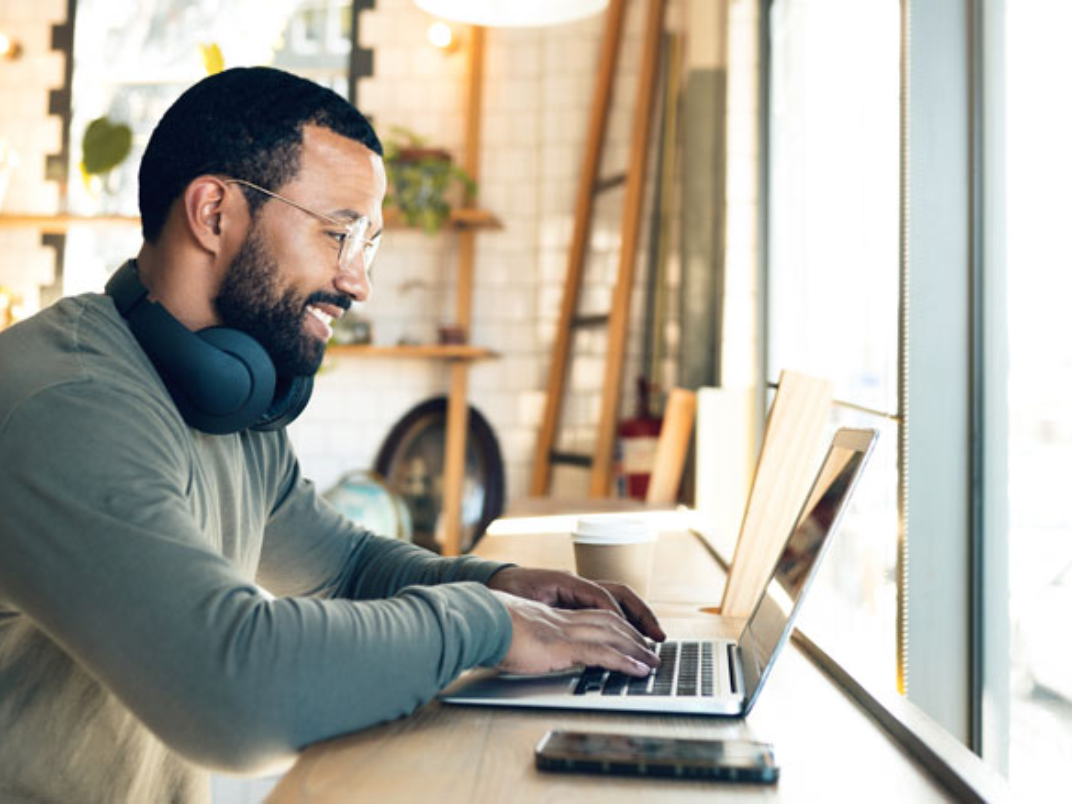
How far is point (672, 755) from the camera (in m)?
0.920
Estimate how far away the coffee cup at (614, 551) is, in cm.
168.7
